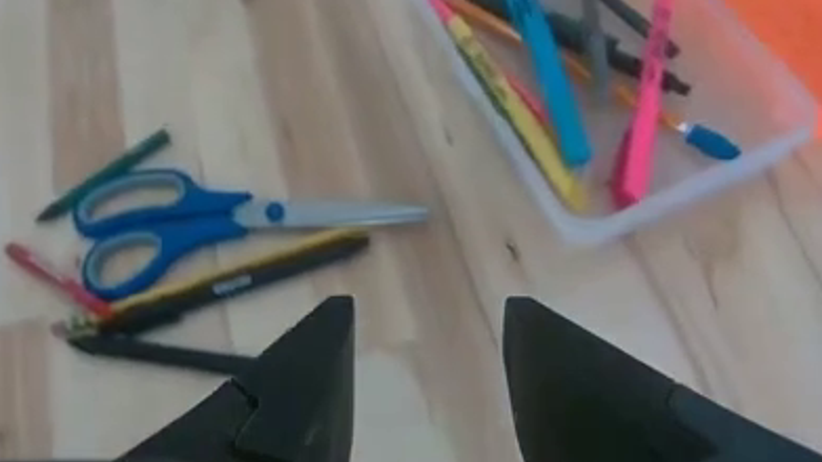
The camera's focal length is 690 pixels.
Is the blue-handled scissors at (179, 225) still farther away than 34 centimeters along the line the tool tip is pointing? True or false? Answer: False.
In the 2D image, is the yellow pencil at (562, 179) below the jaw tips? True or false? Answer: False.
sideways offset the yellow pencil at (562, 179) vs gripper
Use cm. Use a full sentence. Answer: Relative to the jaws, the side-to-side position of the yellow pencil at (562, 179) is 9 centimeters right.
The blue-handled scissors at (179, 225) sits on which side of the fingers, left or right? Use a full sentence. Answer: With the gripper as reference, the blue-handled scissors at (179, 225) sits to the left.
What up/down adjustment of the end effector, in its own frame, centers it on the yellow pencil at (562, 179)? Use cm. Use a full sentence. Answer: The up/down offset of the yellow pencil at (562, 179) from the tool axis, in the gripper frame, is 5 centimeters down.
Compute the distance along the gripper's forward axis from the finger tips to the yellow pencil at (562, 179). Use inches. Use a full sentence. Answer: Counting only the direction the gripper points, the yellow pencil at (562, 179) is ahead of the jaw tips by 9 inches.
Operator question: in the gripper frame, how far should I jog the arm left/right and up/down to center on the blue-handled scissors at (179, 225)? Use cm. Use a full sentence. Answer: Aligning the claw with the blue-handled scissors at (179, 225) in the tool frame takes 11 centimeters left and 8 centimeters down.
